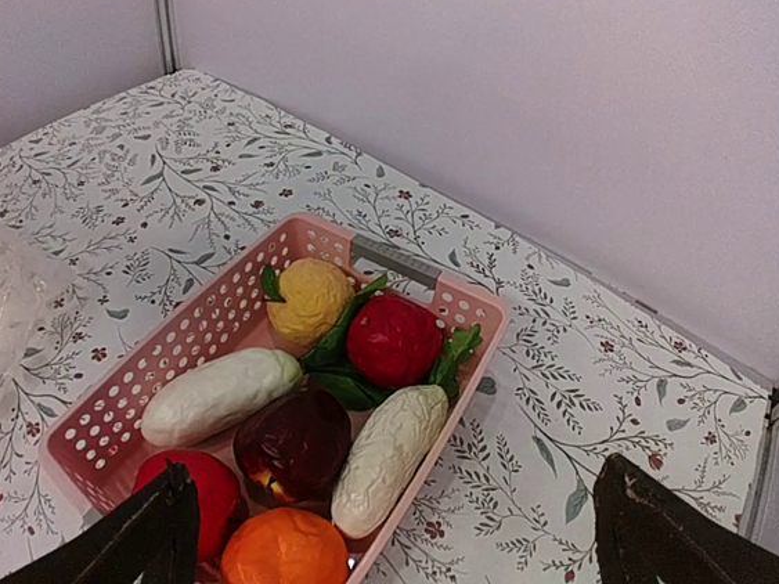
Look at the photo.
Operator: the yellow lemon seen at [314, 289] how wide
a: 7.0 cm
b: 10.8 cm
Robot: a
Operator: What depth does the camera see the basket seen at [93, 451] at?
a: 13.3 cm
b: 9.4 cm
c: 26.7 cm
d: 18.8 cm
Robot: c
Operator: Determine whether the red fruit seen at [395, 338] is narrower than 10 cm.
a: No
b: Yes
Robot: b
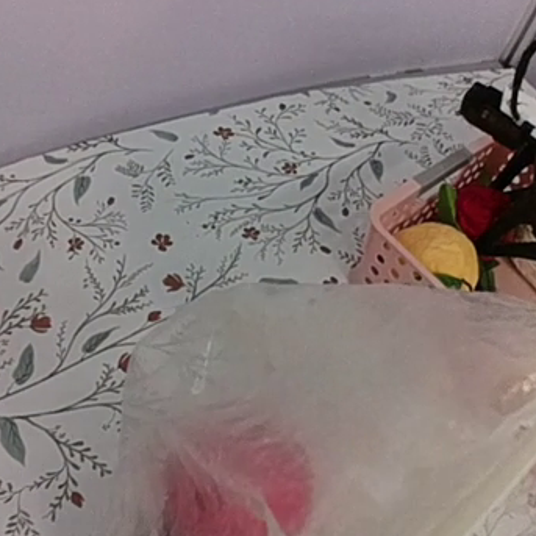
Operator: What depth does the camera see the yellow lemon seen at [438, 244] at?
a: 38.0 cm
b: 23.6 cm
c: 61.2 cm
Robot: a
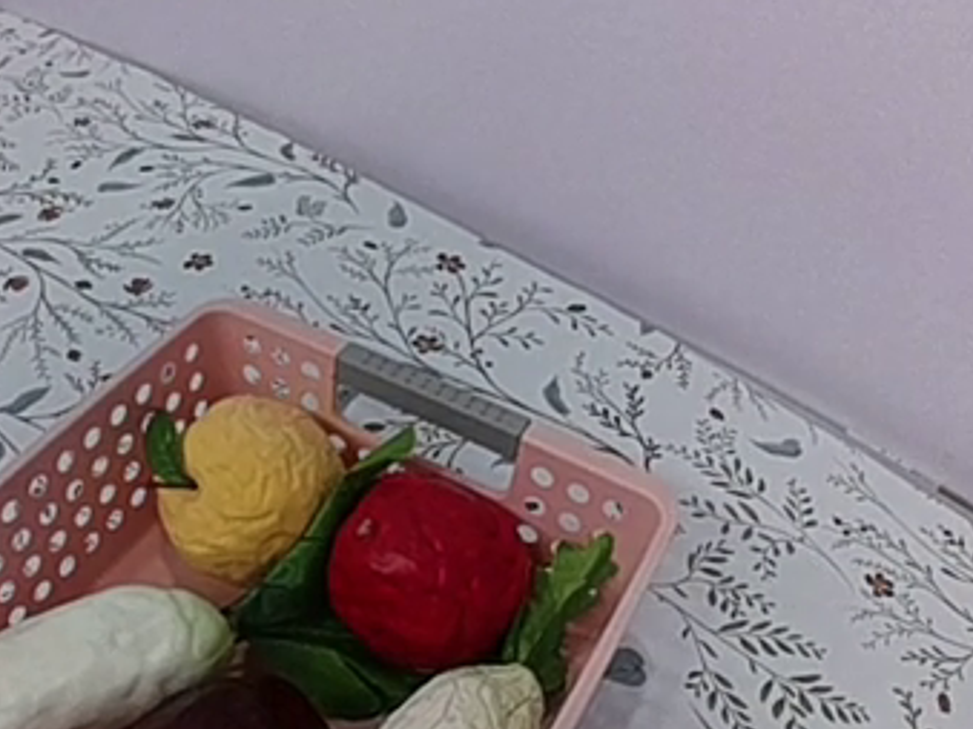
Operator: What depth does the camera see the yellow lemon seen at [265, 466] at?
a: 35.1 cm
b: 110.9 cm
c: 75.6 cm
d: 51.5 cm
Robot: a
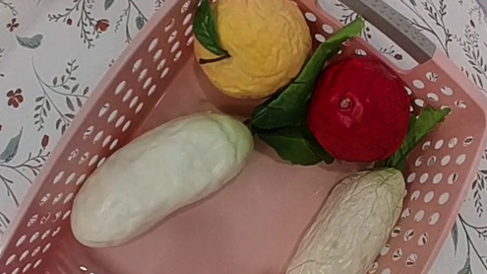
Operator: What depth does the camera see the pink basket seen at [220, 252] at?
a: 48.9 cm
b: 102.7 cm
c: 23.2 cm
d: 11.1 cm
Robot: c
